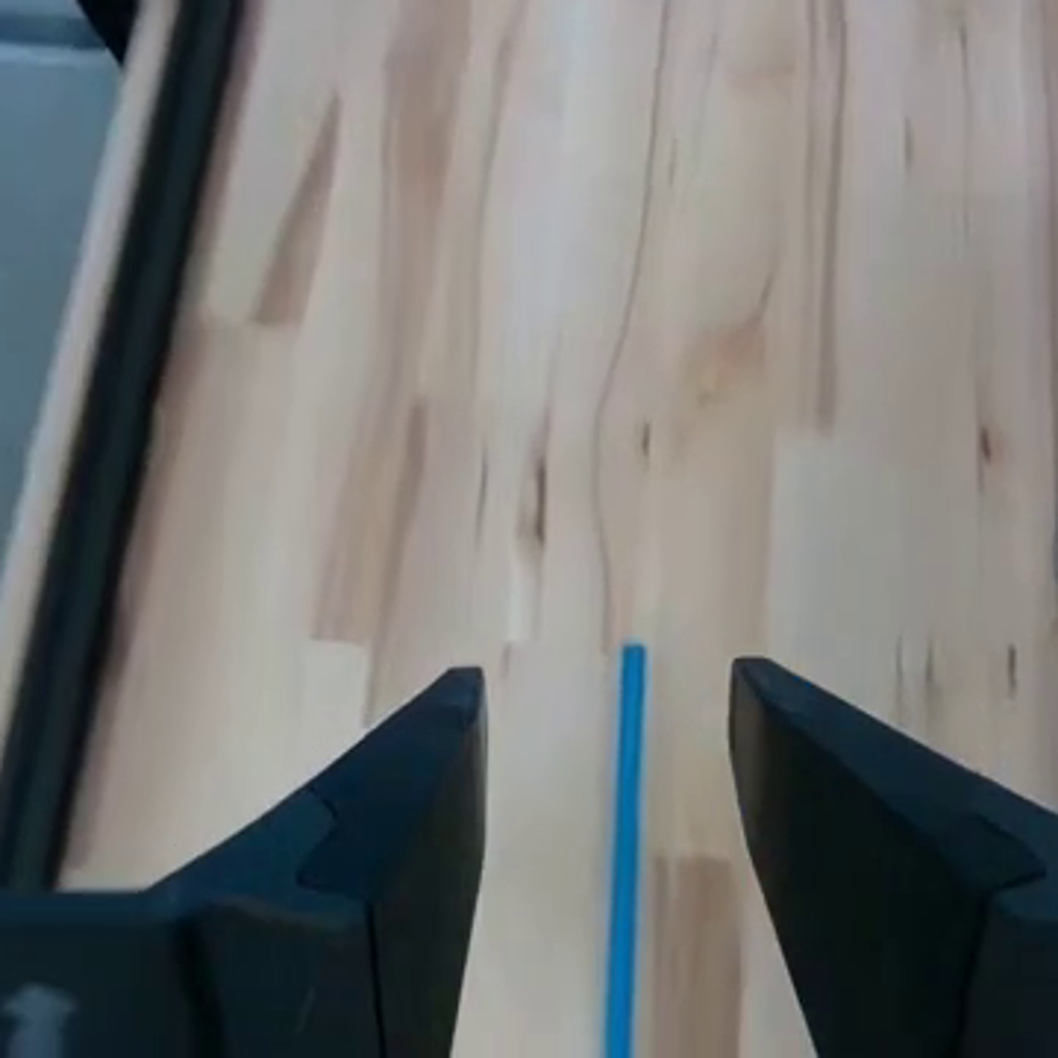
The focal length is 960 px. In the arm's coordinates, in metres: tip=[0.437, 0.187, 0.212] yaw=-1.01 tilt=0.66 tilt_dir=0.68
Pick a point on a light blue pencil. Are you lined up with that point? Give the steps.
Light blue pencil: at (630, 853)
Where the gripper would land if it went straight down: (612, 793)
Error right in the image ≈ 0.005 m
Error up in the image ≈ -0.018 m
Image right, in the arm's axes = (cos(yaw), sin(yaw)) = (cos(-1.01), sin(-1.01)) = (0.532, -0.847)
Image up, in the arm's axes = (-sin(yaw), cos(yaw)) = (0.847, 0.532)
Move = error right × image right + error up × image up = 0.005 × (0.532, -0.847) + (-0.018) × (0.847, 0.532) = (-0.013, -0.014) m
New position = tip + move = (0.437, 0.187) + (-0.013, -0.014) = (0.424, 0.173) m
Distance to move = √((-0.013)² + (-0.014)²) = 0.019 m
Lined up (within 0.02 m)? 0.019 < 0.02, so yes
